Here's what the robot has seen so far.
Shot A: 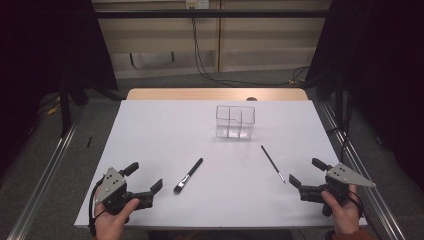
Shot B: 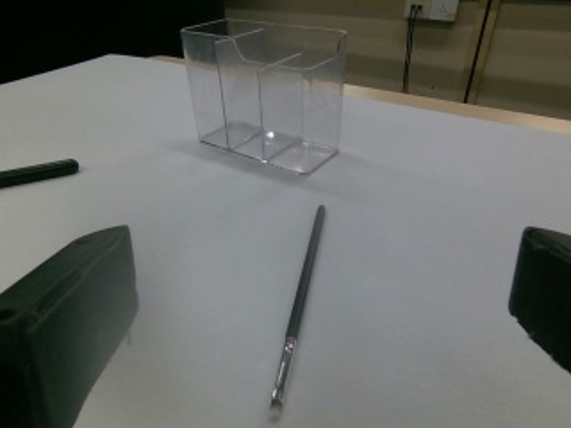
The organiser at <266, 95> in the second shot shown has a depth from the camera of 29.1cm.
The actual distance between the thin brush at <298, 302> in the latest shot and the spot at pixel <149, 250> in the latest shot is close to 10.5cm.
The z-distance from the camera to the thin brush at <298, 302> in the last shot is 20.2cm.
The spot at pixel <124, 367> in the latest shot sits 17.7cm from the camera.
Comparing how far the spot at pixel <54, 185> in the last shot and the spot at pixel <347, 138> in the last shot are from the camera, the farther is the spot at pixel <347, 138> in the last shot.
